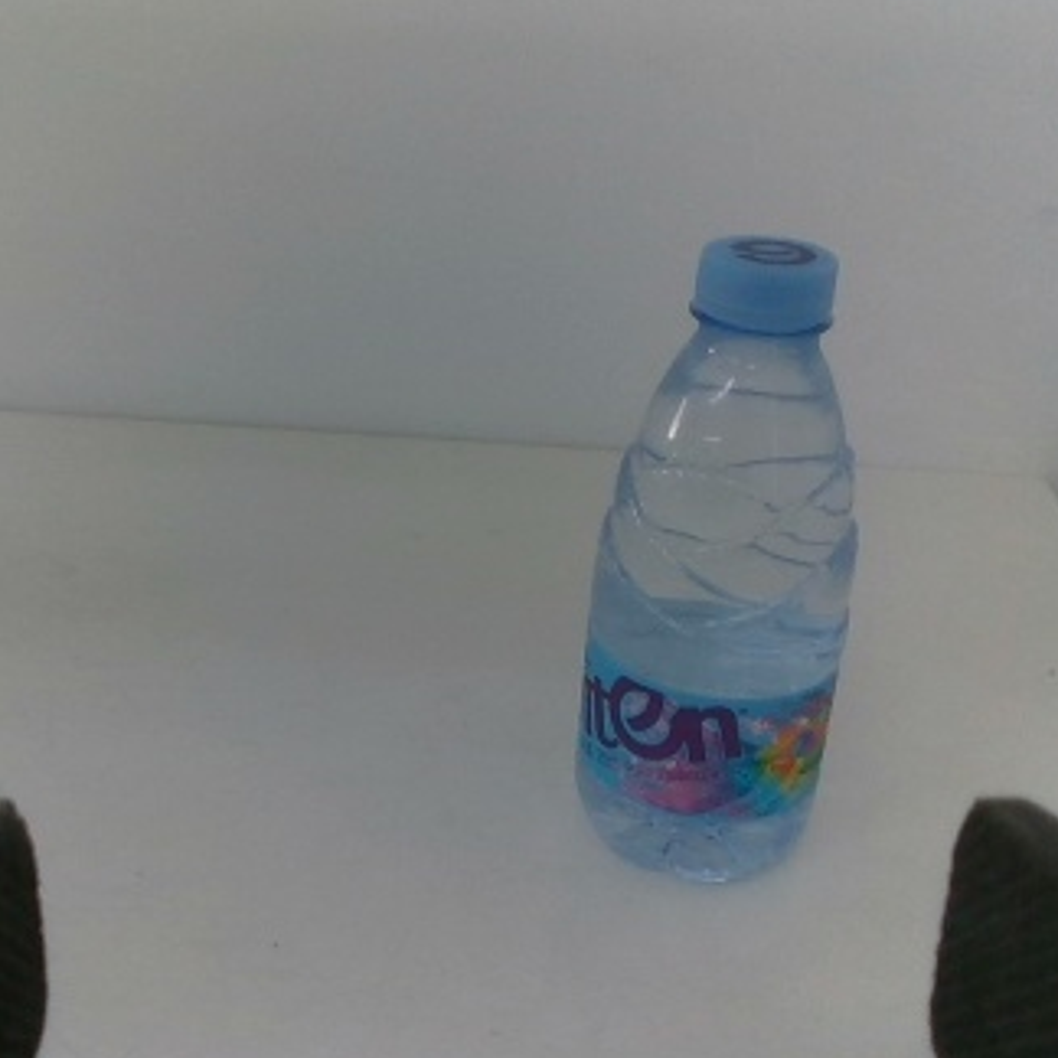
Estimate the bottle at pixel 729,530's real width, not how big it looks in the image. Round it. 6 cm
